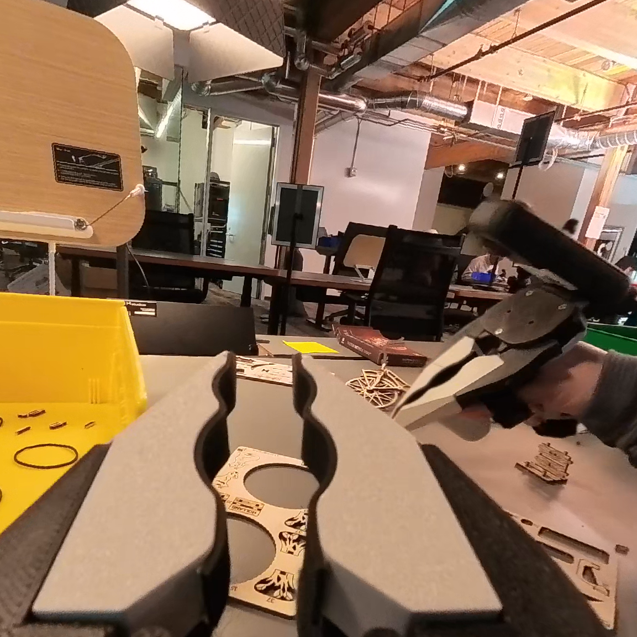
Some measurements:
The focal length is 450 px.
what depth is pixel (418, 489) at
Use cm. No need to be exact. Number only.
8
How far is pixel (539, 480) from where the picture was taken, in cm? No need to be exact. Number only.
40
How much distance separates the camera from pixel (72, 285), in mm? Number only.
2494
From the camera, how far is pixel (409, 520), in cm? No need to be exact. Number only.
7
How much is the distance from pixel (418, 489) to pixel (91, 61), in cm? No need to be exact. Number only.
59
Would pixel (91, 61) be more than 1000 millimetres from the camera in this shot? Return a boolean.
false
